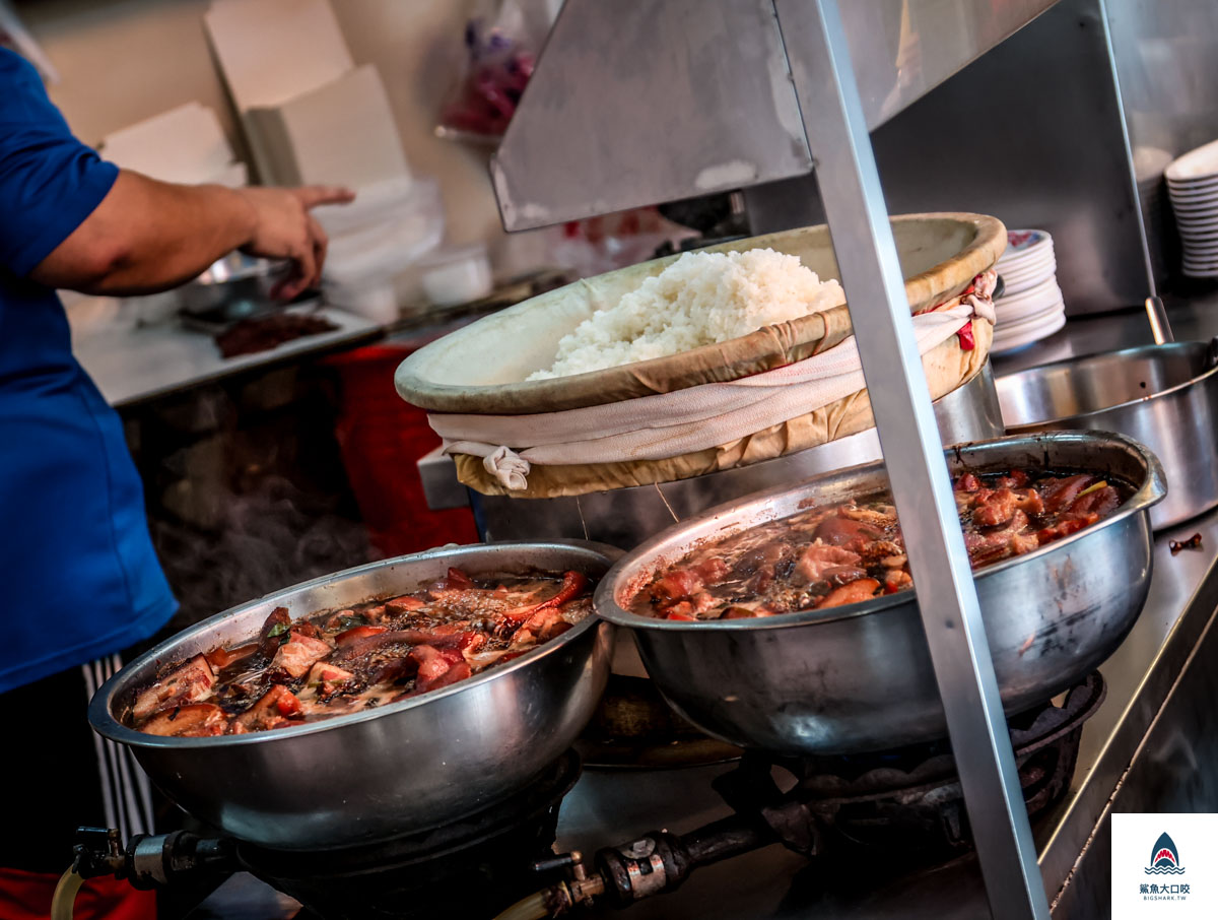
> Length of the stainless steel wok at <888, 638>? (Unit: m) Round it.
0.4
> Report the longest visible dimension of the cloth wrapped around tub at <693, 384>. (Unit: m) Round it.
0.6
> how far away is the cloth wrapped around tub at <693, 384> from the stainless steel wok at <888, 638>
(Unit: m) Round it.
0.4
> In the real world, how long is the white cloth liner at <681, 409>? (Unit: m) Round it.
0.6
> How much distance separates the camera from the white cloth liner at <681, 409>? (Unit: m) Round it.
1.6
